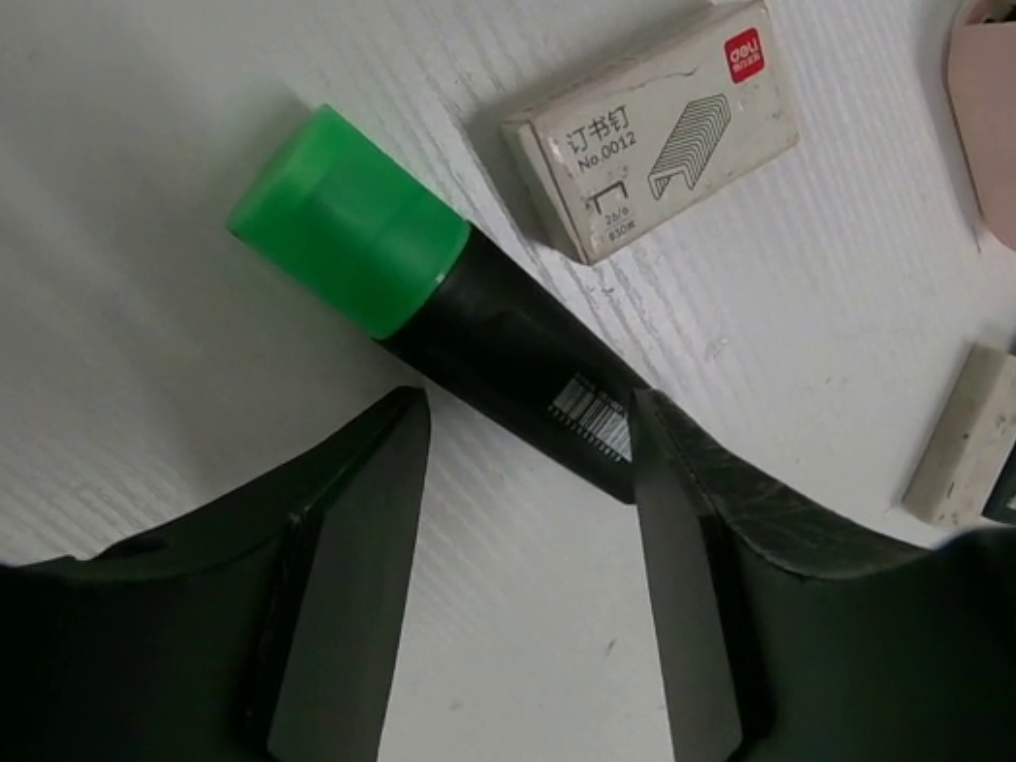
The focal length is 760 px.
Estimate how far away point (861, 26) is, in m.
0.17
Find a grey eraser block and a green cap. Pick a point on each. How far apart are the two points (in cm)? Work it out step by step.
Grey eraser block: pixel (989, 404), depth: about 21.2 cm
Green cap: pixel (336, 212), depth: about 11.4 cm
Difference in the image plane: about 16.1 cm
Depth difference = 21.2 - 11.4 = 9.8 cm
Straight-line distance = sqrt(difference in the image plane^2 + depth difference^2) = sqrt(16.1^2 + 9.8^2) = 18.8 cm
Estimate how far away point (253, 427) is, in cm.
13.9
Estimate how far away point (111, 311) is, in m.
0.12
